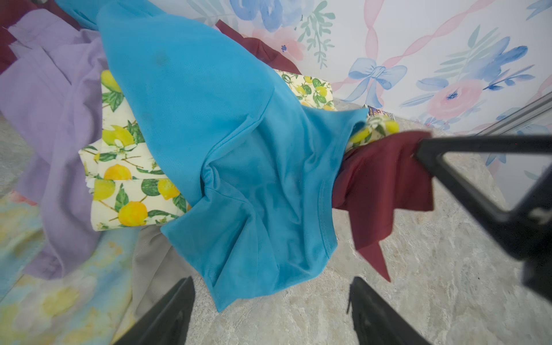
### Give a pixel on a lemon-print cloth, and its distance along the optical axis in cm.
column 120, row 167, 16.9 cm

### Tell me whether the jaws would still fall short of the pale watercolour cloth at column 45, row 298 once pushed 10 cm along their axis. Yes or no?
no

